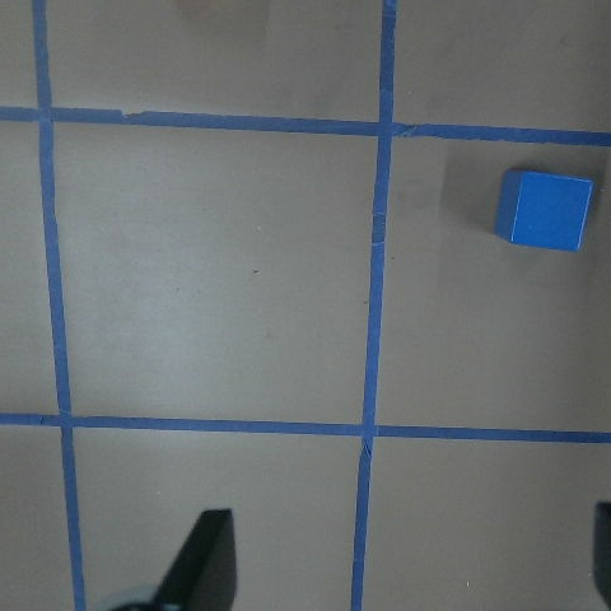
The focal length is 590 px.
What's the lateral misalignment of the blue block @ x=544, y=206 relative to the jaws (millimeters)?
Right by 108 mm
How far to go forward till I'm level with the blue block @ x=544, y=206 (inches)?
About 10.0 in
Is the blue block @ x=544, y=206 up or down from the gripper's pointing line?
Up
